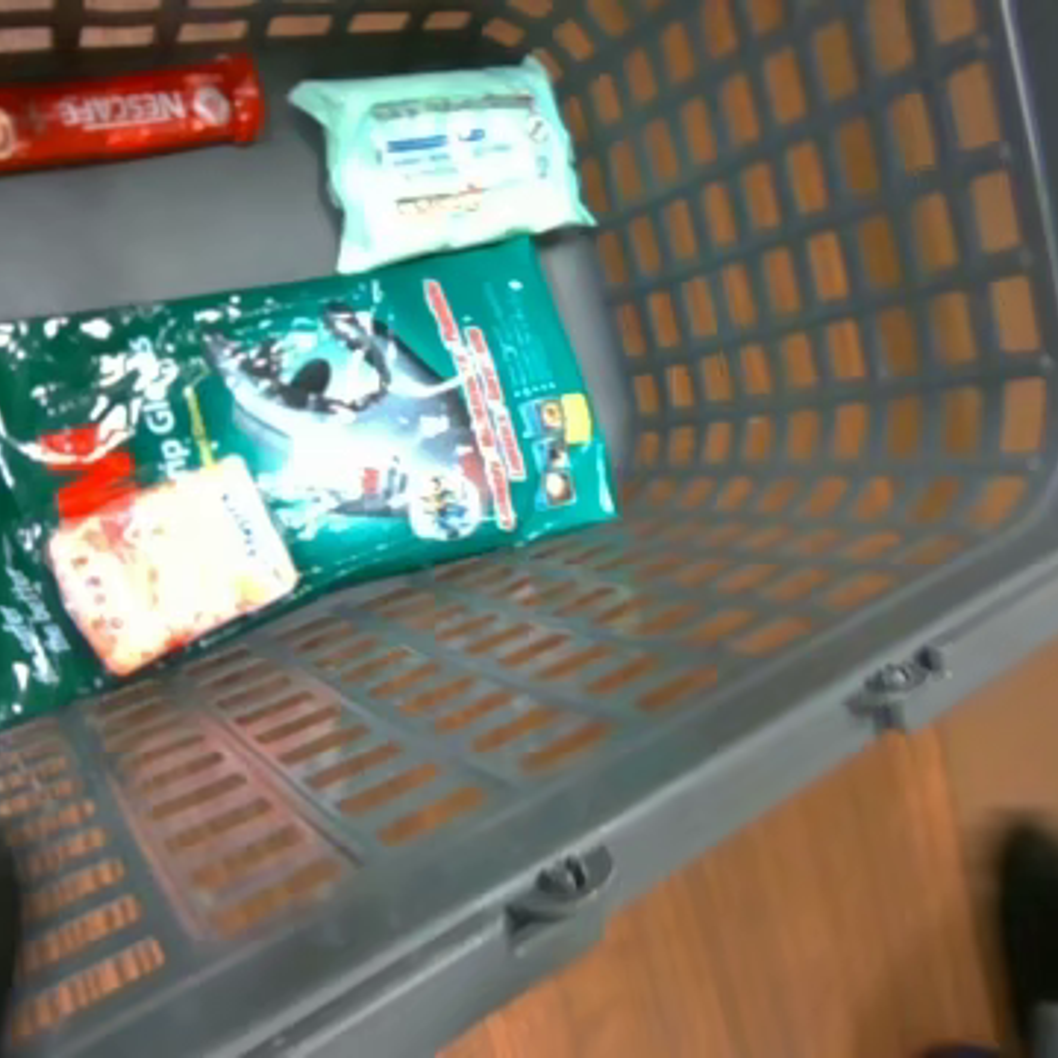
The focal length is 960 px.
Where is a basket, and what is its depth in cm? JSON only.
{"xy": [342, 824], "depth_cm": 20.9}
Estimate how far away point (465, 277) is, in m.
0.421
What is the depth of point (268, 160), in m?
0.393
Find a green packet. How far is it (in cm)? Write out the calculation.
Pixel: (139, 468)
Opposite edges: (170, 303), (266, 614)
Size in the image = sqrt((266 - 170)**2 + (614 - 303)**2) = 325 px
True size ~ 12.6 cm
Distance from the camera = focal length * true size / size in the image = 960 * 12.6 / 325 = 37.2 cm
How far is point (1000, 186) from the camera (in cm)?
31.0
